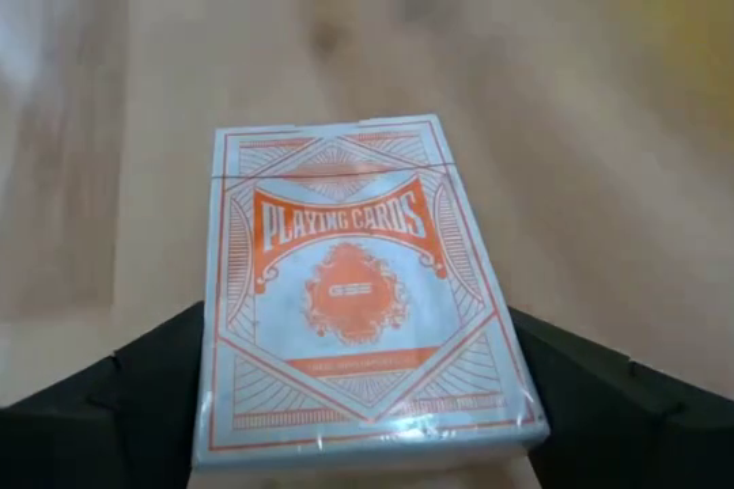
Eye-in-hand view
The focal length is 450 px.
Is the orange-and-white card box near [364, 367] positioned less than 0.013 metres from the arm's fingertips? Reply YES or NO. NO.
